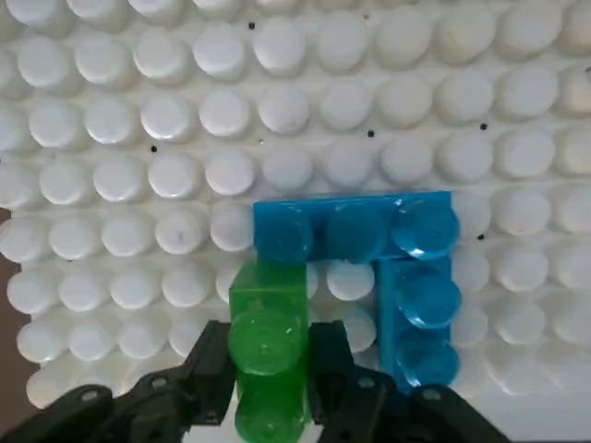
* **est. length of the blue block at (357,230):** 9.0 centimetres.
